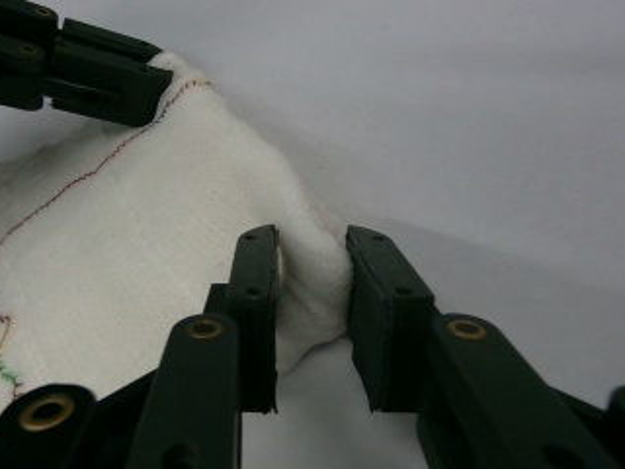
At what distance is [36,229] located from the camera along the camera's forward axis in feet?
0.492

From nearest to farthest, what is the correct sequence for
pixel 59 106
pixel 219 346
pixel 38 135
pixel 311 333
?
pixel 219 346 < pixel 311 333 < pixel 59 106 < pixel 38 135

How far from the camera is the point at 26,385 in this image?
10.6 cm

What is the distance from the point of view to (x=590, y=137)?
0.113 meters

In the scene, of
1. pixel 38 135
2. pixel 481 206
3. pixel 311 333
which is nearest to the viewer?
pixel 311 333

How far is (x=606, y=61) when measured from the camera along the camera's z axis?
12.1 centimetres

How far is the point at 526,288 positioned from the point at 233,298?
0.232 feet

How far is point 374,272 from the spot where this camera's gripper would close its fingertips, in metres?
0.035

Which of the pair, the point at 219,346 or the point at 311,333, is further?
the point at 311,333

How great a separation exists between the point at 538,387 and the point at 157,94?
0.149 metres

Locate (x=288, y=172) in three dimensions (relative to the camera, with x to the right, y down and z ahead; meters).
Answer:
(-0.006, -0.015, 0.101)

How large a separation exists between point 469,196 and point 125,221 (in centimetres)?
10.0

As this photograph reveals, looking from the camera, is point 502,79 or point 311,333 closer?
point 311,333

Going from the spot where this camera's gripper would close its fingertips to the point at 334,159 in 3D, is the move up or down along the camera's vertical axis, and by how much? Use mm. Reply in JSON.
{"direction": "up", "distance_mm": 30}

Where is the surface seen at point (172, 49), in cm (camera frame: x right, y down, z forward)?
(-6.6, -8.7, 19.4)

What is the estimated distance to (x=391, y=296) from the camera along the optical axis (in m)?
0.072

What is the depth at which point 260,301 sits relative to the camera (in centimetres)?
6.9

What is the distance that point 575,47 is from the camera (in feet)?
0.412

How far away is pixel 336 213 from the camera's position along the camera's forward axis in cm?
12.7

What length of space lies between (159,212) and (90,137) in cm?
7.7

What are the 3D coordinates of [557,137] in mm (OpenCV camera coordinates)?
(63, -25, 116)

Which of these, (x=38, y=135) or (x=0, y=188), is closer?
(x=0, y=188)

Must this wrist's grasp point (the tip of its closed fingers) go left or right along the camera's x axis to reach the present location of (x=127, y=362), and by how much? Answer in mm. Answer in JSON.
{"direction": "left", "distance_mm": 42}

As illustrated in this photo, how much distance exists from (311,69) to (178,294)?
3.93 inches

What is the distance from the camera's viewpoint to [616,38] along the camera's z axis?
123 mm

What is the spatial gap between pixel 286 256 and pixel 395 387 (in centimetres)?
3.5

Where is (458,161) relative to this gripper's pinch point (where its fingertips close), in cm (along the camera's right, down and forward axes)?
(4.2, -2.7, 0.9)
